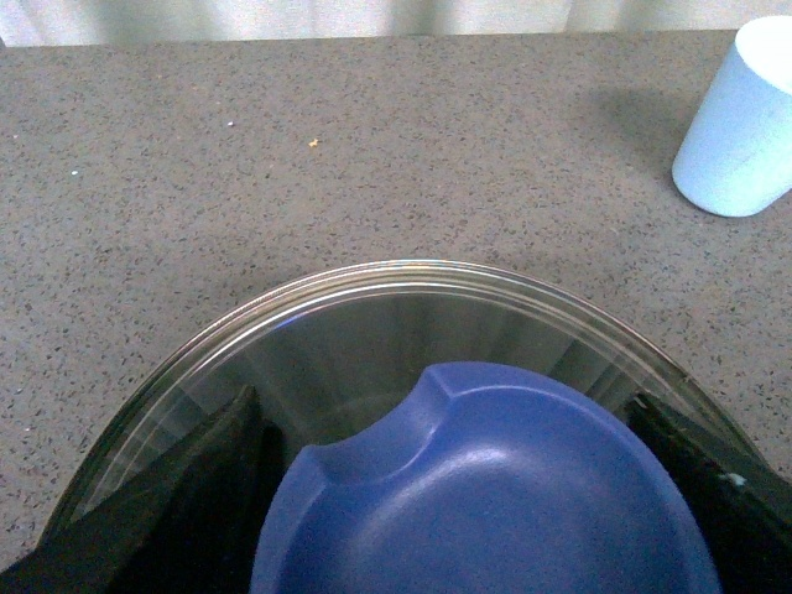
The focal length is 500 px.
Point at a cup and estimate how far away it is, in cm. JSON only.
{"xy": [743, 124], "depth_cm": 24.2}
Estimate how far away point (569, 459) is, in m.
0.073
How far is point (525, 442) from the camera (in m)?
0.075
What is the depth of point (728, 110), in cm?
24.6
